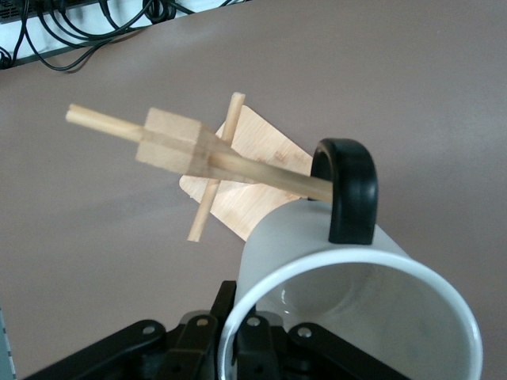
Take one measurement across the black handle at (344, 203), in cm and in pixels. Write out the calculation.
Physical span ≈ 4.1 cm
Endpoints: (344, 139), (344, 243)
Apparent span = 243 - 139 = 104 px
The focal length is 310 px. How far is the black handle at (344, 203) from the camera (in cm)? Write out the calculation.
Depth = focal length * physical span / apparent span = 310 * 4.1 / 104 = 12.2 cm
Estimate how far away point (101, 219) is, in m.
0.50
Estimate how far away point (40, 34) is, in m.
0.51
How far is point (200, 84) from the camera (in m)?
0.48
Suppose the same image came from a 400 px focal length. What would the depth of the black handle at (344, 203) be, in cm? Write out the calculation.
Depth = focal length * physical span / apparent span = 400 * 4.1 / 104 = 15.8 cm
